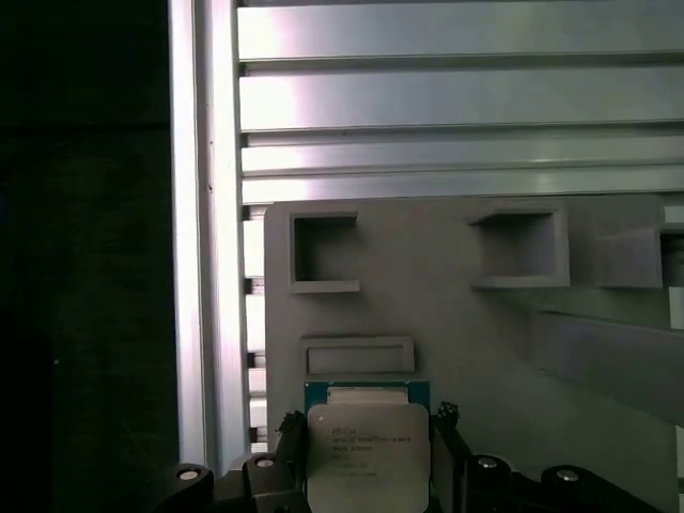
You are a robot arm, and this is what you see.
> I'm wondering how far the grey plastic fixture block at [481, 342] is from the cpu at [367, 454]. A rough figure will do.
10 centimeters.
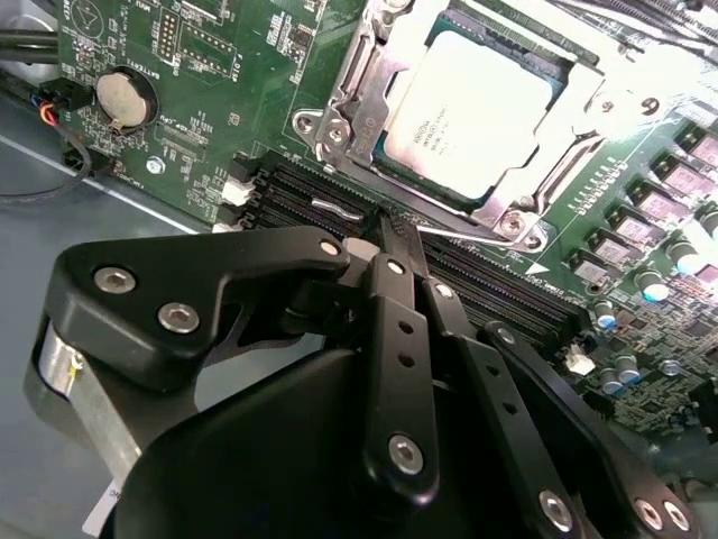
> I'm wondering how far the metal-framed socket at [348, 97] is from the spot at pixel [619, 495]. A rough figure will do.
13 centimeters.
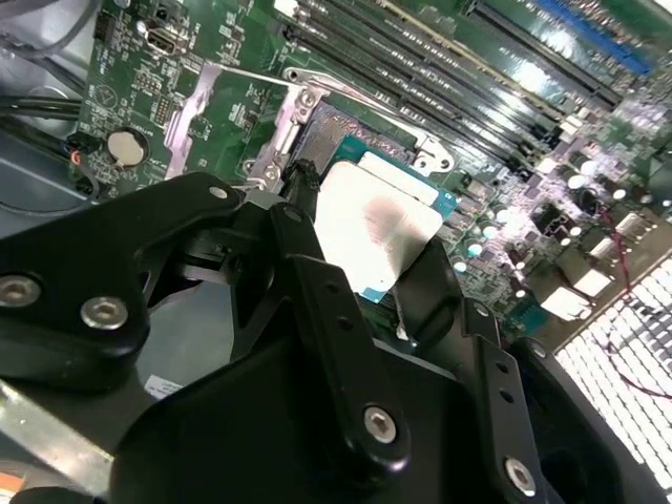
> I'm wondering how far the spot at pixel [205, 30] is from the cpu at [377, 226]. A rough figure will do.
14 centimeters.
